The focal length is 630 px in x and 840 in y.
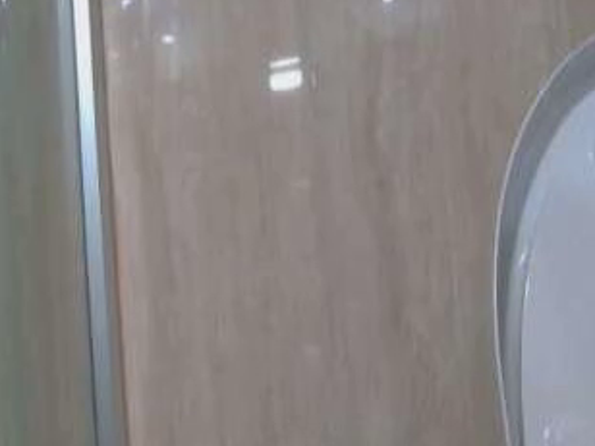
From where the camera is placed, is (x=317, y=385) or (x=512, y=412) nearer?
(x=512, y=412)

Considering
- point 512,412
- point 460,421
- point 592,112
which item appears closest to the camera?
point 512,412

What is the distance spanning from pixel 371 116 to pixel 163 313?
0.325 m

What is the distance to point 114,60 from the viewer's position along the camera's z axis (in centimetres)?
84.7

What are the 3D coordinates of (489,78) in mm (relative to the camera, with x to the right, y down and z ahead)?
(231, -130, 825)

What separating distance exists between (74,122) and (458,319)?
52.2 centimetres

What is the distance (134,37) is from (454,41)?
414mm

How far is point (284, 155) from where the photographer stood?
0.823 metres

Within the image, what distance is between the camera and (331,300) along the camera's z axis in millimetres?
797

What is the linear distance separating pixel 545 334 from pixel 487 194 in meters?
0.345

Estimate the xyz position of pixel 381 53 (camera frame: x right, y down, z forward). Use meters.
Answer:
(0.101, -0.158, 0.835)

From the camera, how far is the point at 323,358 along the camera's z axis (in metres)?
0.790

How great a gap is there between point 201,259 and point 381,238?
0.748 feet

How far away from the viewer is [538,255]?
50.0 cm

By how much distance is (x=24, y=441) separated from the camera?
58.8 cm

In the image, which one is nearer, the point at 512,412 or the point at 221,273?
the point at 512,412

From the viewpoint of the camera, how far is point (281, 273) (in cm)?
80.4

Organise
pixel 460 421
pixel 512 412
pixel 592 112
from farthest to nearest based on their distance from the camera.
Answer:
pixel 460 421
pixel 592 112
pixel 512 412

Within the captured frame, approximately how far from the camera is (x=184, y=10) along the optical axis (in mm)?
854

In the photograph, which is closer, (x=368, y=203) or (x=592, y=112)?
(x=592, y=112)

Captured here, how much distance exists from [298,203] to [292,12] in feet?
0.618

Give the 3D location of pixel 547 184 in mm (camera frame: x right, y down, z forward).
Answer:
(195, -21, 528)

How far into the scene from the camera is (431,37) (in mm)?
835
